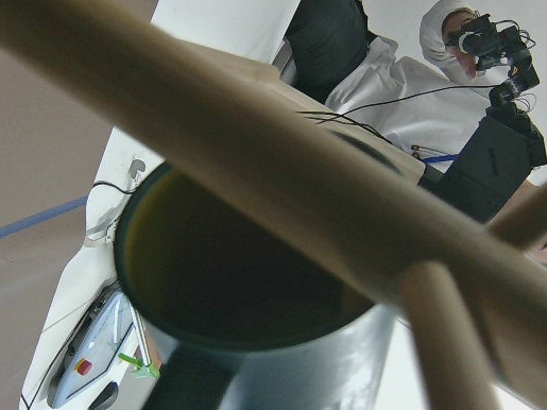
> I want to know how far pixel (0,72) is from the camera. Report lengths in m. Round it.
around 0.29 m
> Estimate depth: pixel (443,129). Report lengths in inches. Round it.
around 55 in
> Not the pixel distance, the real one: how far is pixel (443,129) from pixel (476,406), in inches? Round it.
around 56 in
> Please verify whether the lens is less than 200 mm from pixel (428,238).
yes
